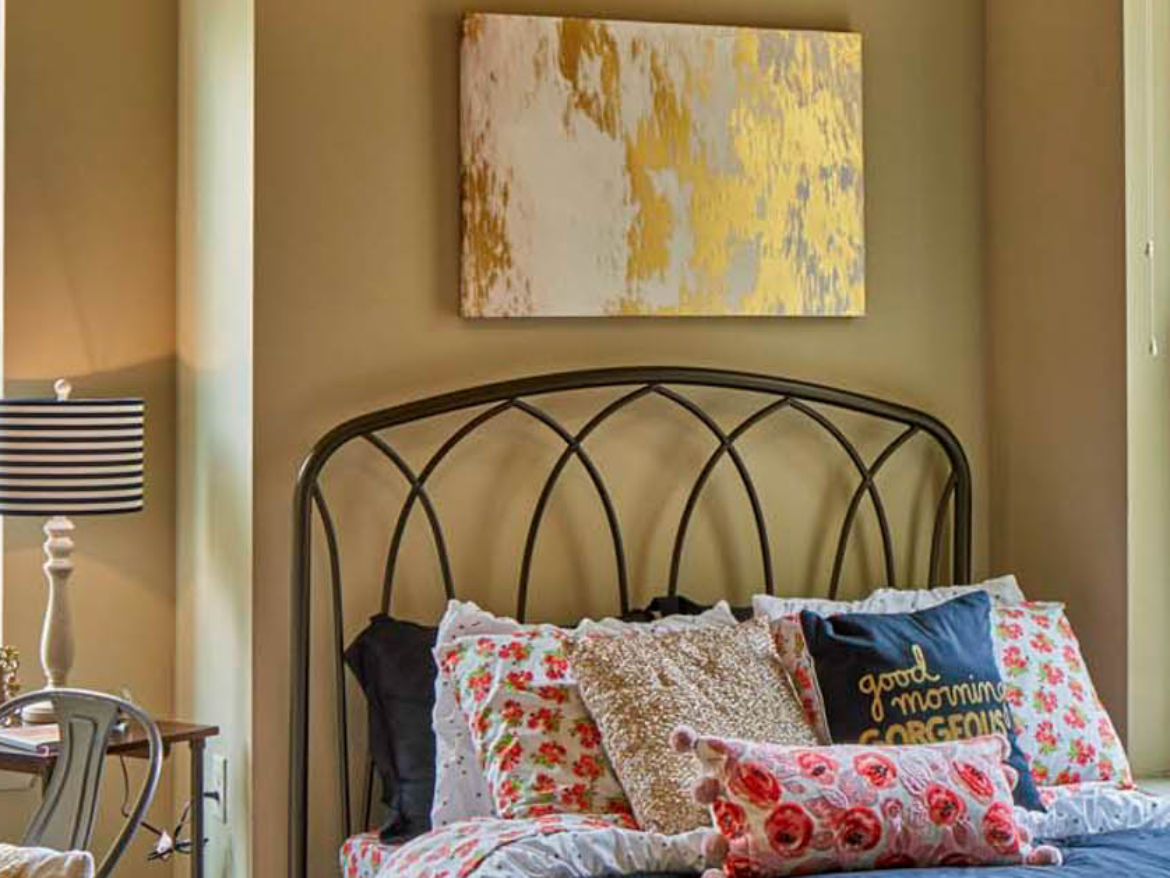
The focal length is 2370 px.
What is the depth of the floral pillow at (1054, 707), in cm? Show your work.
Endpoints: (1007, 603), (1088, 789)
Actual size ≈ 37.9 cm
Apparent size = √((1088 − 1007)² + (789 − 603)²) = 203 px
Distance = focal length × actual size / apparent size = 2370 × 37.9 / 203 = 442.5 cm
